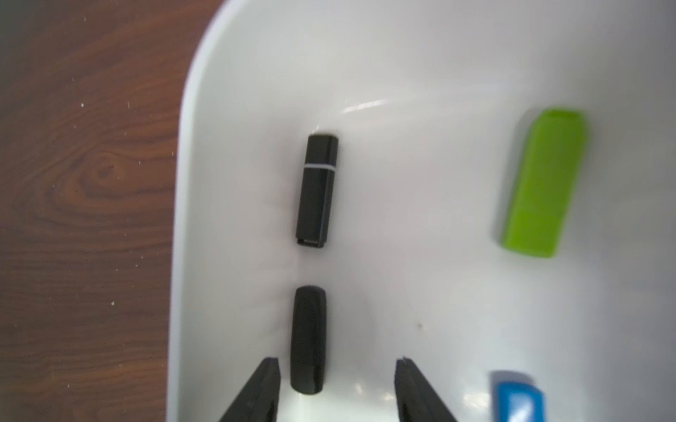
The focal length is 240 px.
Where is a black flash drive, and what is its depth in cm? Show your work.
Position in the image: (322, 144)
Edge pixels: (301, 188), (332, 192)
Apparent size = sqrt((332 - 301)^2 + (192 - 188)^2) = 31 px
True size: about 1.7 cm
Distance from the camera = focal length * true size / apparent size = 240 * 1.7 / 31 = 13.2 cm
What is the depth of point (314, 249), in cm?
13.4
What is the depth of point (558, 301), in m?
0.104
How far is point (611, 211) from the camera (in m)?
0.098
